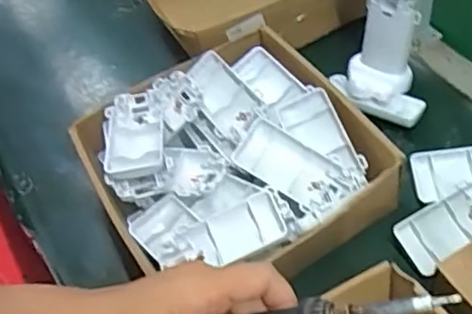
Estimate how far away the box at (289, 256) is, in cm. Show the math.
Edges: (126, 246), (370, 119)
True size ≈ 23.2 cm
Size in the image = √((370 - 126)² + (246 - 119)²) = 275 px
Focal length ≈ 600 px
Distance = focal length · true size / size in the image = 600 · 23.2 / 275 = 50.6 cm
